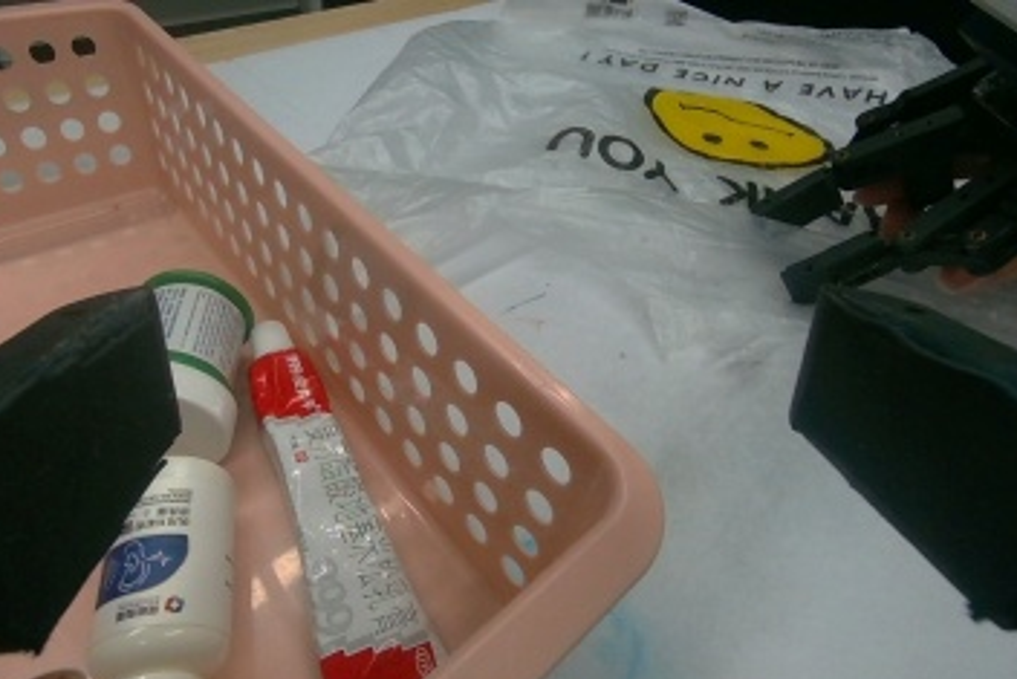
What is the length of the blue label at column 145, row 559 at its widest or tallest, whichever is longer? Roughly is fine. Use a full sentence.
The longest visible dimension of the blue label at column 145, row 559 is 2 cm.

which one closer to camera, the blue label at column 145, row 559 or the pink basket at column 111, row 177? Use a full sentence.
Between the blue label at column 145, row 559 and the pink basket at column 111, row 177, the lens is nearest to the blue label.

